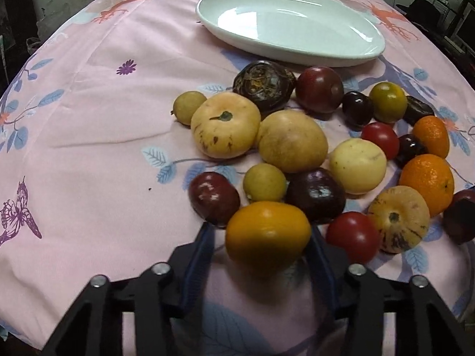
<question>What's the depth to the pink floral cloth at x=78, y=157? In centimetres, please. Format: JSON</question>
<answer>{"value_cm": 13.6}</answer>
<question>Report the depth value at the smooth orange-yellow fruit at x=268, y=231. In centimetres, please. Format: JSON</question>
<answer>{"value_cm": 9.4}</answer>
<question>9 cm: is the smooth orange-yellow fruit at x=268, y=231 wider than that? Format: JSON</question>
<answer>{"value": false}</answer>
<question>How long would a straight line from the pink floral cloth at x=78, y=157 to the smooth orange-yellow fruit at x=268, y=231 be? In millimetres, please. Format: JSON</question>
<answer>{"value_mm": 160}</answer>
